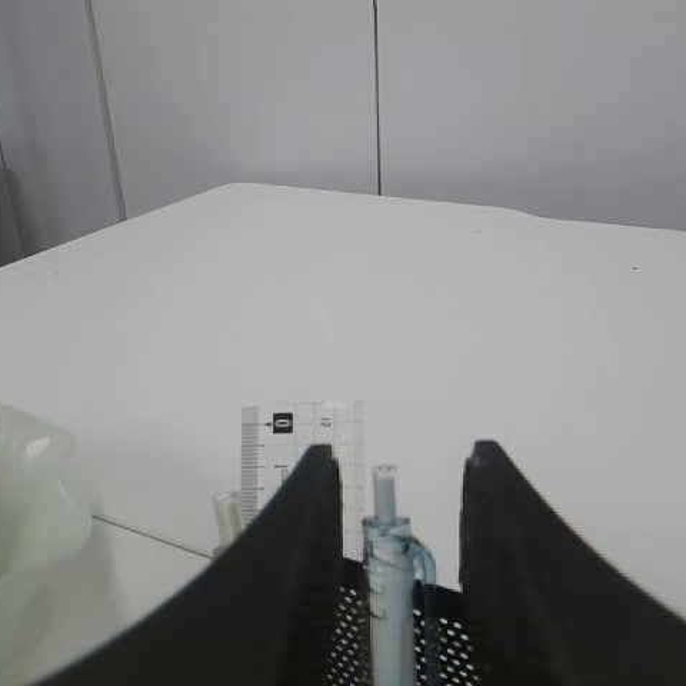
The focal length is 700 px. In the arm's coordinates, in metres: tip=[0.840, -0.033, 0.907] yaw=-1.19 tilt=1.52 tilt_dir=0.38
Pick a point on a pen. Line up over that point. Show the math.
Pen: at (389, 566)
Spot straight below the gripper: below the image
Gap right in the image ≈ -0.001 m
Gap up in the image ≈ -0.010 m (as if seen from straight overhead; perspective puts the point's pixel above the landing spot)
Image right, in the arm's axes = (cos(yaw), sin(yaw)) = (cos(-1.19), sin(-1.19)) = (0.372, -0.928)
Image up, in the arm's axes = (-sin(yaw), cos(yaw)) = (0.928, 0.372)
Move = gap right × image right + gap up × image up = -0.001 × (0.372, -0.928) + (-0.010) × (0.928, 0.372) = (-0.010, -0.003) m
New position = tip + move = (0.840, -0.033) + (-0.010, -0.003) = (0.830, -0.036) m
Distance to move = √((-0.010)² + (-0.003)²) = 0.010 m
Lined up before the move (within 0.02 m)? 0.010 < 0.02, so yes
